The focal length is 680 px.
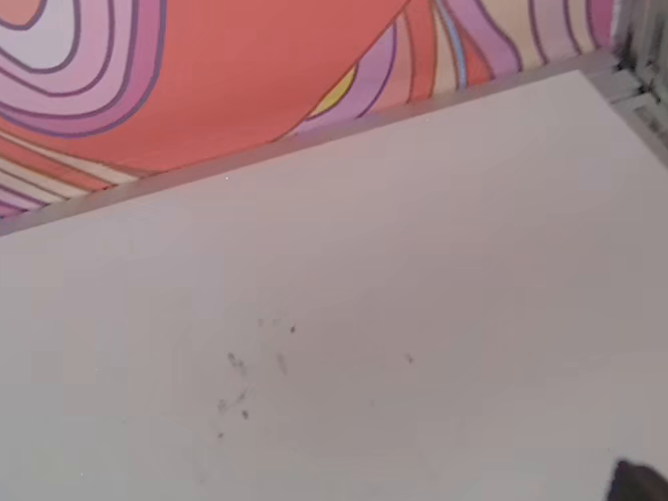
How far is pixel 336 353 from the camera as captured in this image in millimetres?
416

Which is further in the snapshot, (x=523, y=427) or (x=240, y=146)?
(x=240, y=146)

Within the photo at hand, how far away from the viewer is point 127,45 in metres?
0.467

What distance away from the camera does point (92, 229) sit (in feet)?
1.642

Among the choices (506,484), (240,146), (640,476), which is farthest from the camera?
(240,146)

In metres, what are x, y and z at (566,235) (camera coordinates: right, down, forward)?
(0.144, -0.012, 0.443)

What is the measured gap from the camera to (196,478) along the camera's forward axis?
1.257ft

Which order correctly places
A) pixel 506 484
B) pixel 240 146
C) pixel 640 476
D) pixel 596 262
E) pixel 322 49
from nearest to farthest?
pixel 640 476, pixel 506 484, pixel 596 262, pixel 322 49, pixel 240 146

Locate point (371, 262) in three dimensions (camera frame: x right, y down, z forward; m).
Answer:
(0.022, 0.004, 0.452)

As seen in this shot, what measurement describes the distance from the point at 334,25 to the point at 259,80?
71mm

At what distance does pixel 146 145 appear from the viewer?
1.736ft

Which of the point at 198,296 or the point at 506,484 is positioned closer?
the point at 506,484

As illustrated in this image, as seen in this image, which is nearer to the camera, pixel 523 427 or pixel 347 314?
pixel 523 427

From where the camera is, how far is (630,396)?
38.0 cm

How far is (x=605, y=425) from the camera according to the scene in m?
0.374

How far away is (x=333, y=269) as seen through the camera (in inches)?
17.82

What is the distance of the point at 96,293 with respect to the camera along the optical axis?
0.466 m

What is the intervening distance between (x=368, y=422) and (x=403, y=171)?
6.94 inches

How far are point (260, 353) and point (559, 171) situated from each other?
0.232 meters

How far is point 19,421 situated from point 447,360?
25.4 centimetres

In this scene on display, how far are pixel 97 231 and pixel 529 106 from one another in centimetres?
33.9

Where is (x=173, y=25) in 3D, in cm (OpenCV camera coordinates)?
(-11.8, -15.3, 46.4)

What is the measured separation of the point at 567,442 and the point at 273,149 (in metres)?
0.291
